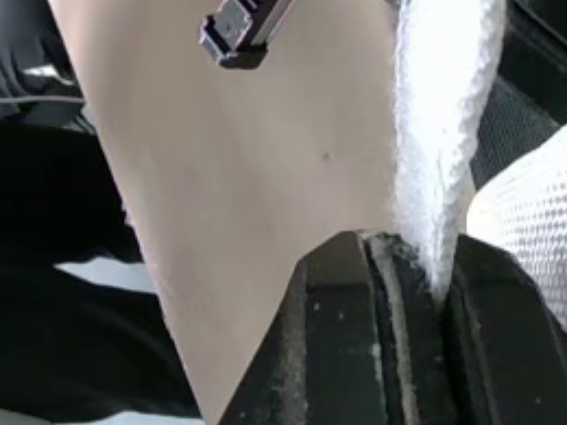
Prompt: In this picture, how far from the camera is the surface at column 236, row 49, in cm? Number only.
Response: 18.6

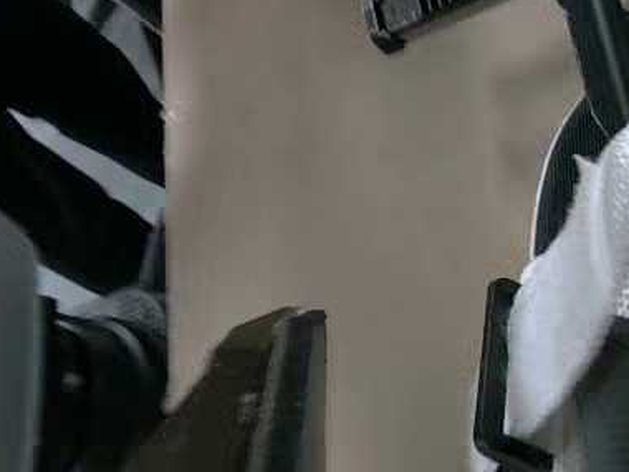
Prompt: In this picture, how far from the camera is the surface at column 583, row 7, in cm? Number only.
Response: 11.3

